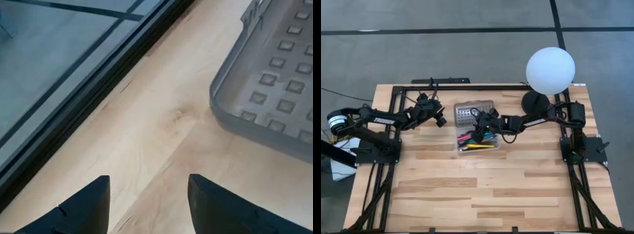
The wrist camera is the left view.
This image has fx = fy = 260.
the black frame rail near (71, 117) lateral position vs fingertips (centimeters): 6.1 left
the black frame rail near (71, 117) distance along gripper axis (centimeters): 12.6
